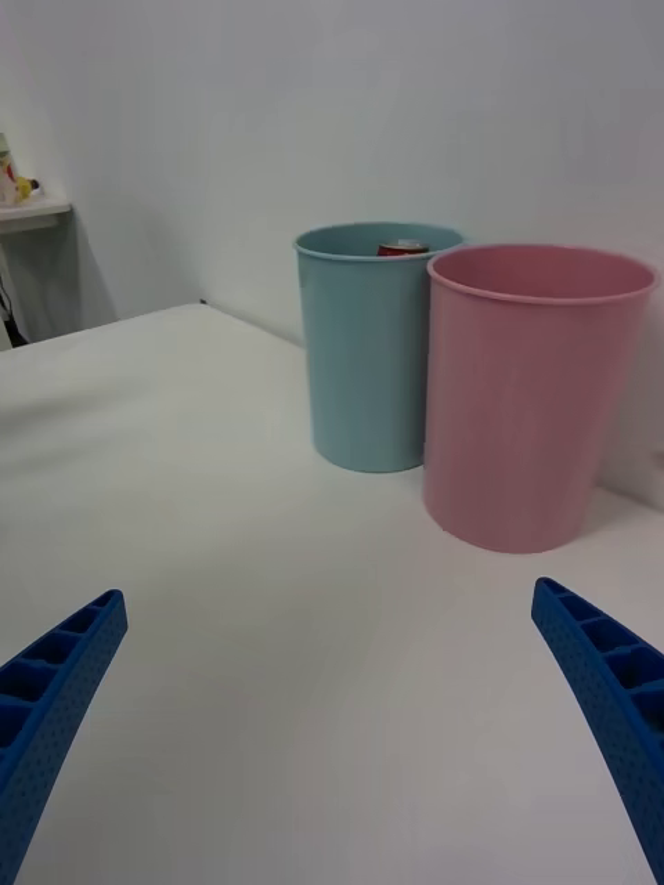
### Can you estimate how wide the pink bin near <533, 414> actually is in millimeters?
The real width of the pink bin near <533, 414> is roughly 142 millimetres.

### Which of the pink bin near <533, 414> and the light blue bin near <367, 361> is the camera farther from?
Depth comparison of the pink bin near <533, 414> and the light blue bin near <367, 361>: the farther is the light blue bin.

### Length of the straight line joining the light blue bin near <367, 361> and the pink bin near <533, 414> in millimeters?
Measured point to point, the light blue bin near <367, 361> and the pink bin near <533, 414> are 165 millimetres apart.

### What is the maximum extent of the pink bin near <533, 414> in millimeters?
Lengthwise, the pink bin near <533, 414> comes in at around 263 millimetres.

